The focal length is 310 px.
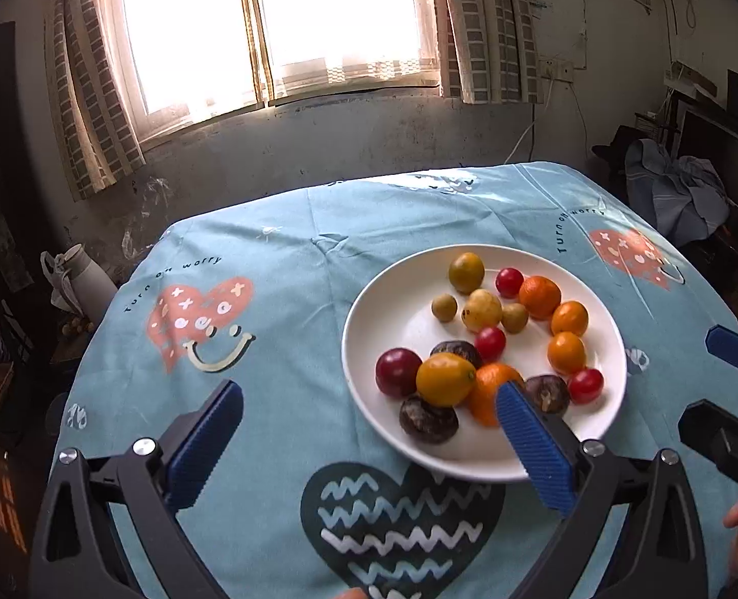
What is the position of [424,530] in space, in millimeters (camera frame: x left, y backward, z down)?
(-37, -166, 156)

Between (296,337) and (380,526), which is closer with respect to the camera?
(380,526)

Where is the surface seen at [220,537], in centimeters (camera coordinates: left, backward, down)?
(10.9, -16.3, 17.7)

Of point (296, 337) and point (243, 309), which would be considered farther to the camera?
point (243, 309)

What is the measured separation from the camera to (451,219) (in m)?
0.408

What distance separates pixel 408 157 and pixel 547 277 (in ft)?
2.716

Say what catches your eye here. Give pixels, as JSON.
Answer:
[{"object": "white plate", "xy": [362, 294]}]

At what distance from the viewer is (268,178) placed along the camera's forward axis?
960mm

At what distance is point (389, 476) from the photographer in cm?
19.7

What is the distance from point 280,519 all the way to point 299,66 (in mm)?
1036

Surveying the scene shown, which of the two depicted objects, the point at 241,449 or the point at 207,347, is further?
the point at 207,347

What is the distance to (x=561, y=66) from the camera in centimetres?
74.9

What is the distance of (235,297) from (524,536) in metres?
0.362

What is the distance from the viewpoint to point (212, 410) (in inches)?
3.45

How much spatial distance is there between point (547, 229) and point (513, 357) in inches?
8.33

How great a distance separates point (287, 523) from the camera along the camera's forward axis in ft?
0.574

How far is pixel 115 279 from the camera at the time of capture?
2.804ft

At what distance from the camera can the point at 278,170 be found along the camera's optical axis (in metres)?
0.948
